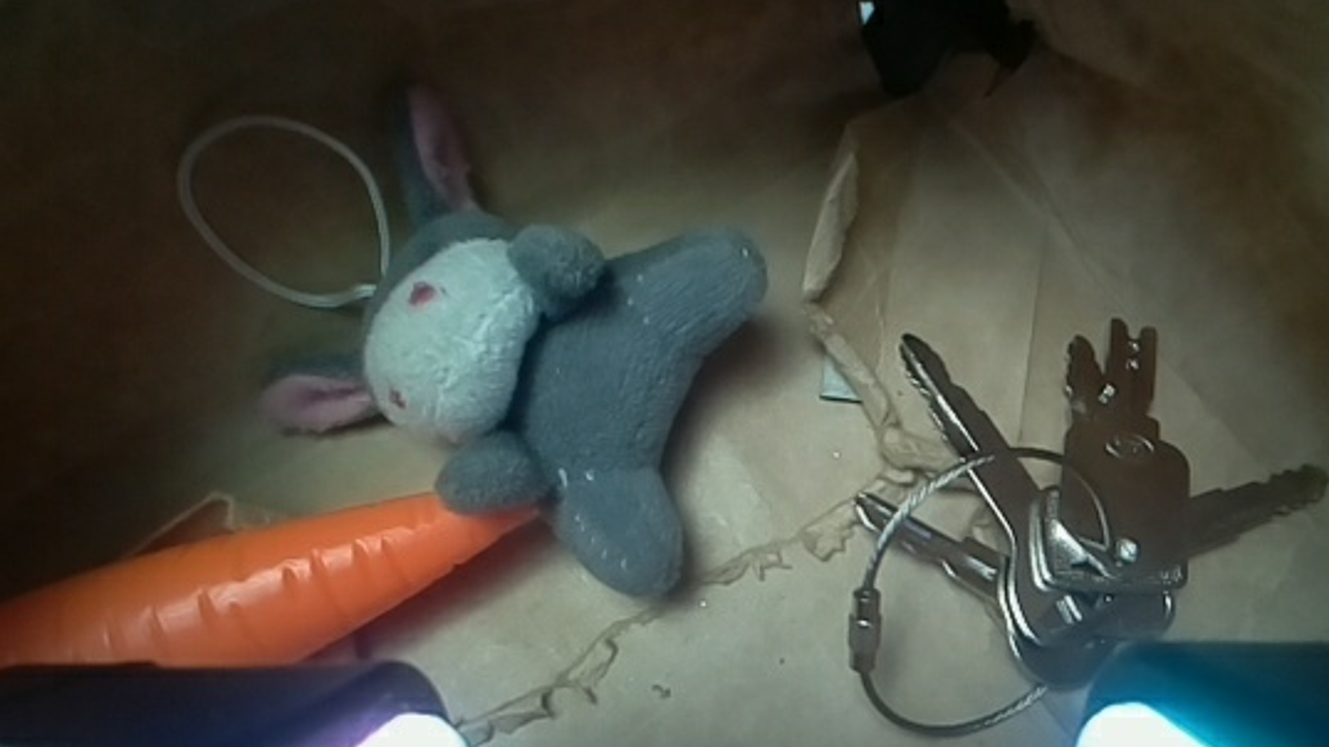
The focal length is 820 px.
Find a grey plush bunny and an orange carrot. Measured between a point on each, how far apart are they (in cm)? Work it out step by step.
Grey plush bunny: at (545, 357), depth ≈ 12.5 cm
Orange carrot: at (266, 594), depth ≈ 11.9 cm
Gap in the image plane ≈ 5.5 cm
Depth gap = 12.5 - 11.9 = 0.6 cm
Distance = √(gap in the image plane² + depth gap²) = √(5.5² + 0.6²) = 5.5 cm
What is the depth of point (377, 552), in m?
0.124
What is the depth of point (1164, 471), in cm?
14.5
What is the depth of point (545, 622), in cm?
14.1
